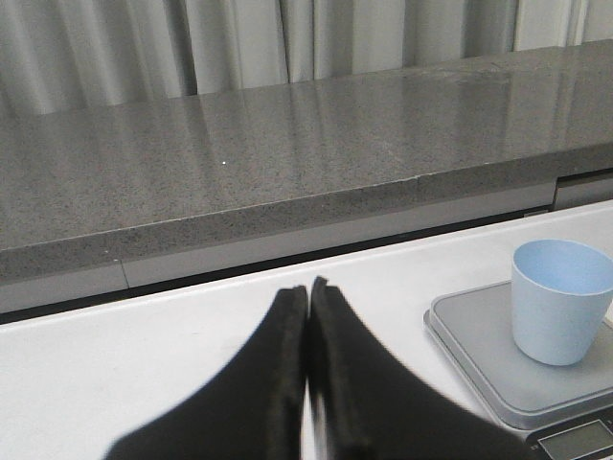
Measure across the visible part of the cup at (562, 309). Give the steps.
Physical size ≈ 10.1 cm
Opposite edges: (562, 240), (562, 365)
Apparent size = 365 − 240 = 125 px
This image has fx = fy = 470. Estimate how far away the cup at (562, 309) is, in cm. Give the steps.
Depth = focal length × physical size / apparent size = 470 × 10.1 / 125 = 38.0 cm
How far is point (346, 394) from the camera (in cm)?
7.1
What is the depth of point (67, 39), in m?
0.995
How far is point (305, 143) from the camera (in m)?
0.737
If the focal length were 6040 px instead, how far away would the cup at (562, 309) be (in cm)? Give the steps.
Depth = focal length × physical size / apparent size = 6040 × 10.1 / 125 = 488.0 cm
